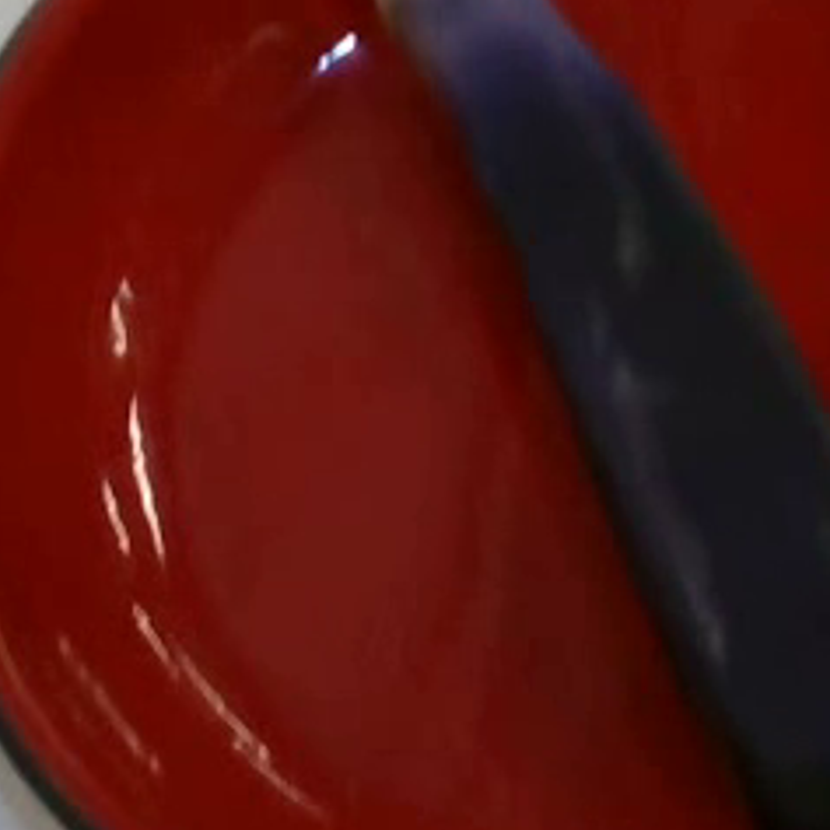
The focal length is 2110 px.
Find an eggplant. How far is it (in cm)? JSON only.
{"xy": [761, 548], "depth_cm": 31.2}
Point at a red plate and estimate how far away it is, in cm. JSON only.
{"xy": [295, 618], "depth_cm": 35.7}
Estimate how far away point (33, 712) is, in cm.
32.0
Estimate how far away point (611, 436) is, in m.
0.328
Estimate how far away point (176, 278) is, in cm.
38.0
